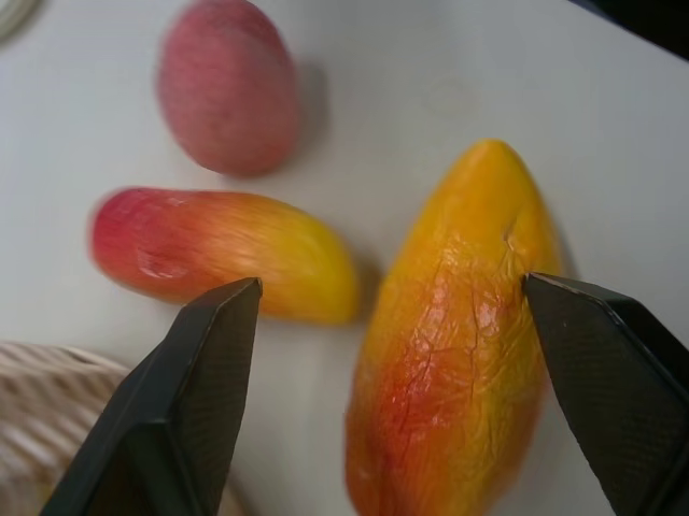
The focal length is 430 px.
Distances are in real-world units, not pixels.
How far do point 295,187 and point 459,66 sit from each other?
87 millimetres

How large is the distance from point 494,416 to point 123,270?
139 mm

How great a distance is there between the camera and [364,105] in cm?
18.9

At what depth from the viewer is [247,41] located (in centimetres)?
15.2

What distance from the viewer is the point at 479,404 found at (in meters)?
0.099

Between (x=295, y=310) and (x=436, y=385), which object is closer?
(x=436, y=385)

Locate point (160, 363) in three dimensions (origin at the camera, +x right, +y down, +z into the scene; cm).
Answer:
(-2.7, 1.5, 6.3)

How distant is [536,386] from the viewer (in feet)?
0.344

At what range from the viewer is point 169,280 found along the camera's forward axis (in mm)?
156

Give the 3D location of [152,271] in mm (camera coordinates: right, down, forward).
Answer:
(-71, 4, 157)

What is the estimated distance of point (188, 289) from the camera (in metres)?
0.156

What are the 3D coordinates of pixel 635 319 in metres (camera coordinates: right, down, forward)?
(0.048, 0.010, 0.069)

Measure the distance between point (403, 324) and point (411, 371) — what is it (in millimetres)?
12

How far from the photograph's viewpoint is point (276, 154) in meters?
0.177

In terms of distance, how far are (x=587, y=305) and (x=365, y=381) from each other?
59 mm

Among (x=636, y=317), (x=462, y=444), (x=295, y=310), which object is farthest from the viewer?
(x=295, y=310)

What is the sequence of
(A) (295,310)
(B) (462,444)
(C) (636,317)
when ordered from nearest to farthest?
(C) (636,317)
(B) (462,444)
(A) (295,310)

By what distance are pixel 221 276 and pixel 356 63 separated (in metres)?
0.118

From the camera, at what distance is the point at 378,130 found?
0.184 metres

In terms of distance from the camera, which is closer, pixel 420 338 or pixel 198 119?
pixel 420 338

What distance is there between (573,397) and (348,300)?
0.078 metres

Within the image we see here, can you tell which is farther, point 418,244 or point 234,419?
point 418,244

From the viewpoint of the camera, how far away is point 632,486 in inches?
2.59
